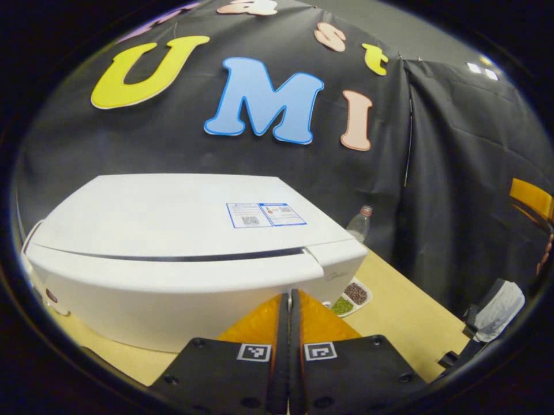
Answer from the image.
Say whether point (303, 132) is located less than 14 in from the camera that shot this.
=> no
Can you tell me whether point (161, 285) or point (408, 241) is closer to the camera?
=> point (161, 285)
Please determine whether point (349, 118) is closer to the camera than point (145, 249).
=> no
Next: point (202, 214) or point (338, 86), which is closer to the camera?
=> point (202, 214)
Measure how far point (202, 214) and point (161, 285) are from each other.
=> 4.1 in
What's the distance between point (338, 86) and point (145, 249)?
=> 30.7 in
